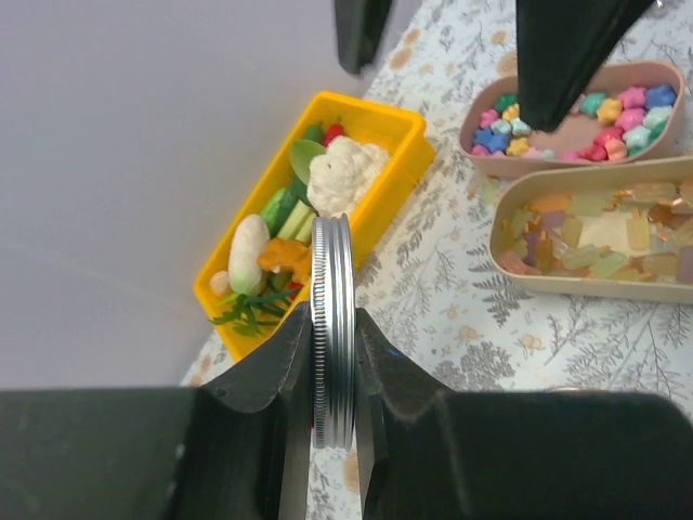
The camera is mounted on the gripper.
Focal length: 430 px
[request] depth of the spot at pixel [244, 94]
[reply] ~60.6 centimetres
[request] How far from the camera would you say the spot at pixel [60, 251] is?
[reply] ~55.5 centimetres
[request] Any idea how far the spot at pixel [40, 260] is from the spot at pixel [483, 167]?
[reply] ~55.8 centimetres
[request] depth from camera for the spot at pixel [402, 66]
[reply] ~64.4 centimetres
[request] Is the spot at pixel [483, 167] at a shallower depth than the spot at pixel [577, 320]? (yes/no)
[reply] No
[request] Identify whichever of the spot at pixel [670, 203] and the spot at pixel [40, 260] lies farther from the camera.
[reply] The spot at pixel [40, 260]
